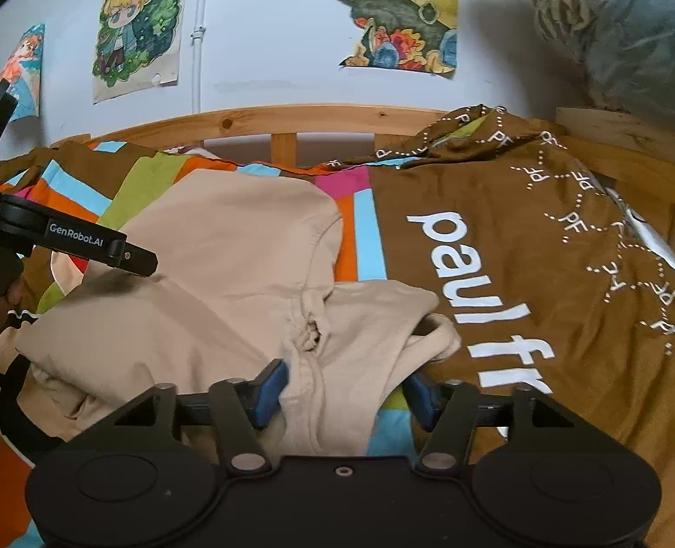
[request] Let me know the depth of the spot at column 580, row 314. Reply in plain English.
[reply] Estimated at 221 mm.
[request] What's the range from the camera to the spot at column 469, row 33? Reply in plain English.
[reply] I'd estimate 496 mm.
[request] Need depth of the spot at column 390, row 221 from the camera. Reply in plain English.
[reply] Close to 384 mm.
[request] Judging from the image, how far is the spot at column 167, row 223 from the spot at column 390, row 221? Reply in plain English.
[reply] Just about 251 mm.
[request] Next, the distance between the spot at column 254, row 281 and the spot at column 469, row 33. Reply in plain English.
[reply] Estimated: 673 mm.
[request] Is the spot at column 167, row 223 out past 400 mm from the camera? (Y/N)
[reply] N
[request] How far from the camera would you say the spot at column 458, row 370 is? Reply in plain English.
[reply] 211 mm.
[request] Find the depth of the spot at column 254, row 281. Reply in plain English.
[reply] 201 mm or so.
